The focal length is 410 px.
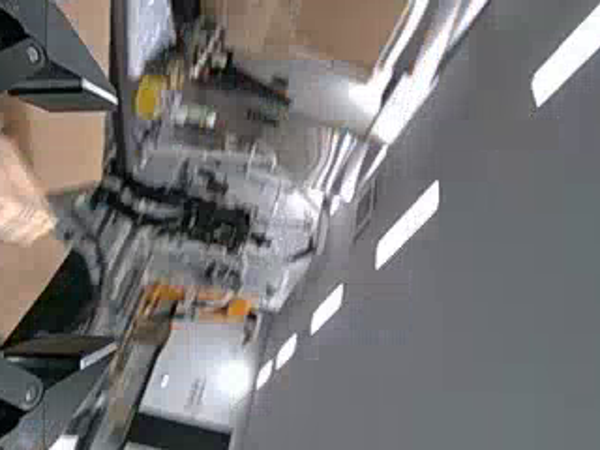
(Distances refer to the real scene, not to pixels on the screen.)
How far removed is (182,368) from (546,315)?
8.779 metres

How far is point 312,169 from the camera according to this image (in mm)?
5322

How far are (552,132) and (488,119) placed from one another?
863 millimetres

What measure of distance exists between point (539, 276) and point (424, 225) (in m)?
1.646

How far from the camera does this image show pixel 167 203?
2919 millimetres

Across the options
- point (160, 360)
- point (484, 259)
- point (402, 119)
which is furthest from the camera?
point (160, 360)

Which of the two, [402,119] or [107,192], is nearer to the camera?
[107,192]

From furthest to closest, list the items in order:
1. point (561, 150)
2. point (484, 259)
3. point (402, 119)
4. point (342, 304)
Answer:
point (342, 304) > point (402, 119) > point (484, 259) > point (561, 150)

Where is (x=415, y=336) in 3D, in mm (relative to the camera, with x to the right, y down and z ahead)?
(948, 920, 3347)

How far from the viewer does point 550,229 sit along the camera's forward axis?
88.39 inches

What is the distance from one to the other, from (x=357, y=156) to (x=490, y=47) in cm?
196.6

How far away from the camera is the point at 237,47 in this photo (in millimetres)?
1513

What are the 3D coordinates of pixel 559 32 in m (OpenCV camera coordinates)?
(1.760, -1.306, 2.735)

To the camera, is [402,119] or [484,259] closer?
[484,259]

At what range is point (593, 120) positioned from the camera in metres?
2.179

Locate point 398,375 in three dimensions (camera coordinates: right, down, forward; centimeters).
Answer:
(82.6, 127.1, 341.4)

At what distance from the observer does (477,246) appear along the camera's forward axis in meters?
2.894

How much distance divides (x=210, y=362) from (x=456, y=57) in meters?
8.175

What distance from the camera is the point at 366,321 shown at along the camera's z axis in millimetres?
4522

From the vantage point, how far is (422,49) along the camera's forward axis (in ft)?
13.125

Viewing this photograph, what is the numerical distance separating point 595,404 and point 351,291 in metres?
3.666

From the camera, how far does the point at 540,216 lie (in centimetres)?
235.6

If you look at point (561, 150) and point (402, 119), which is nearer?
point (561, 150)
